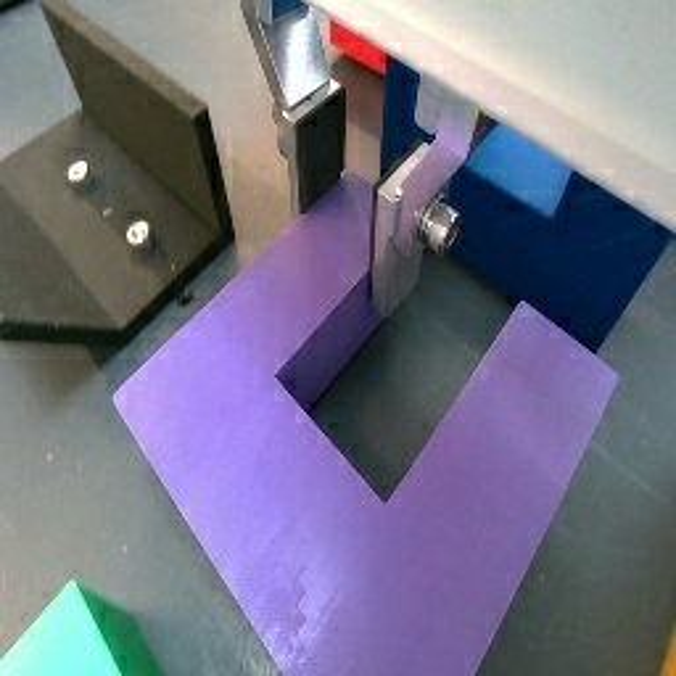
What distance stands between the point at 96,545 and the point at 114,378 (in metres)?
0.046

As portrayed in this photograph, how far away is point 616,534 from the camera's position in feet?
0.404

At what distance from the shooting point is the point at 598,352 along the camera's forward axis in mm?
152

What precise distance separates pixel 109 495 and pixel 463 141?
13.6 cm

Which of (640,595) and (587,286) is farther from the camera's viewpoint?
(587,286)

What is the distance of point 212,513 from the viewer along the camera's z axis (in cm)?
10.8

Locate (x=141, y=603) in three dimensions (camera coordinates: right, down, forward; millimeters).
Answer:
(-55, 58, 120)

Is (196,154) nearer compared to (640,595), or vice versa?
(640,595)

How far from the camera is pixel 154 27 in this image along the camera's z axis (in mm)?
280

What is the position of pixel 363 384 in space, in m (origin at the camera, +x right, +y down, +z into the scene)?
(0.012, 0.013, 0.150)

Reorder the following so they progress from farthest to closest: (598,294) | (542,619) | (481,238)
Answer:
1. (481,238)
2. (598,294)
3. (542,619)

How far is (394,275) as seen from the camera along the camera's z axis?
0.457ft

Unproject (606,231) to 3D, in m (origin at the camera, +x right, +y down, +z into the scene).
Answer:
(0.084, -0.024, 0.124)

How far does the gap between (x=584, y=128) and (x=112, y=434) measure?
0.150 m

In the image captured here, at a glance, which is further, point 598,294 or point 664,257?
point 664,257

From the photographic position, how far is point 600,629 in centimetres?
11.2

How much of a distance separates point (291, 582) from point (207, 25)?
0.281 m

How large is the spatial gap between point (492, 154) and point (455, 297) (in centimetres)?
4.2

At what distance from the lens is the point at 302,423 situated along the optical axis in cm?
11.9

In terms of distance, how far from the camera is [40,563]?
0.412 ft

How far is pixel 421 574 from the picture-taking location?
0.101 metres

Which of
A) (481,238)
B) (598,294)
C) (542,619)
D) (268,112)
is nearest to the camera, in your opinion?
(542,619)

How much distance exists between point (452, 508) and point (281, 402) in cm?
5.2
